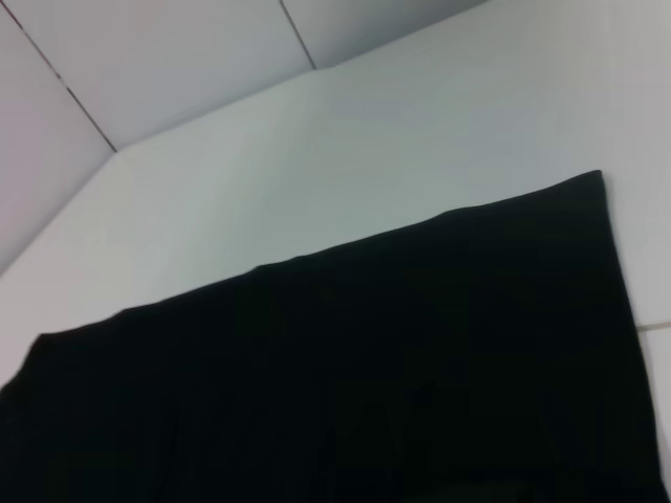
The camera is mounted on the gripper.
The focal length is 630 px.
> Quick check: how far is pixel (x=322, y=467) from pixel (x=603, y=193)? [cm]
23.5 centimeters
> Which of pixel (x=186, y=102) or pixel (x=528, y=205) is the shorter distance from the camera?
pixel (x=528, y=205)
> Tell me the distance from the camera to pixel (x=322, y=467). [cm]
33.4 centimeters
> Depth of pixel (x=603, y=193) from the viewer? [cm]
39.4 centimeters
> Pixel (x=268, y=261) vs pixel (x=631, y=484), which is nearer the lens?
pixel (x=631, y=484)
> How far from the camera would you say pixel (x=160, y=328) is? [cm]
53.1 centimeters
> How much is the distance from pixel (x=528, y=205) to pixel (x=160, y=328)? [cm]
31.0 centimeters
